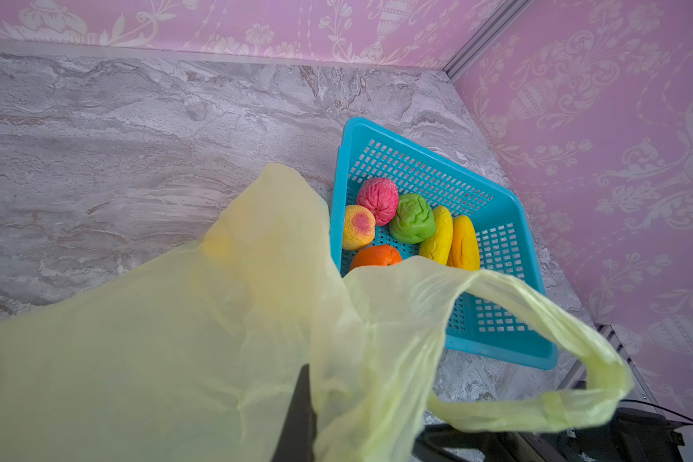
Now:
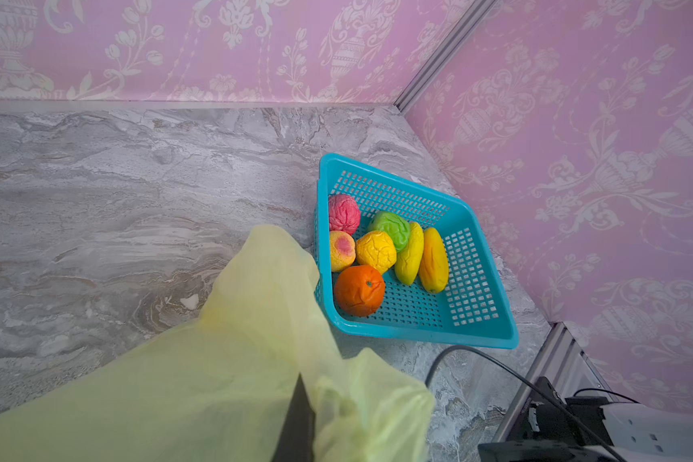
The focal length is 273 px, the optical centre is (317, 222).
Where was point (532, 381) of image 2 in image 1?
[570, 384]
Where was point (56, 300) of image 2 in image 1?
[89, 253]
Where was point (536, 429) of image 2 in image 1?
[572, 435]
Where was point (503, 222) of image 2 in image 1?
[556, 210]
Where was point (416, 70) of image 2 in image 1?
[473, 30]
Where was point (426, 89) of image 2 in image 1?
[483, 54]
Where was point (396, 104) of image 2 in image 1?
[445, 70]
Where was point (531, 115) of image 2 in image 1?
[611, 88]
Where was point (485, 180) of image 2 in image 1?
[540, 162]
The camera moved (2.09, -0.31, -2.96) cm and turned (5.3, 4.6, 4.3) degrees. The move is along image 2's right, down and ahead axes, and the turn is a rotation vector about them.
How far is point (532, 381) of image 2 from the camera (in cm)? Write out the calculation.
In image 1: (570, 384)
Lens distortion: small, but non-square pixels can throw off triangulation
Depth by eye ≈ 55.7 cm
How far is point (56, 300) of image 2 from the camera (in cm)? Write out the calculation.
In image 1: (89, 253)
Lens distortion: small
Without the rotation = (89, 253) rotated by (-5.3, -4.6, -4.3) degrees = (48, 302)
Shift in x = 48 − 56 = -8 px, too small to triangulate
Depth by eye ≈ 29.2 cm
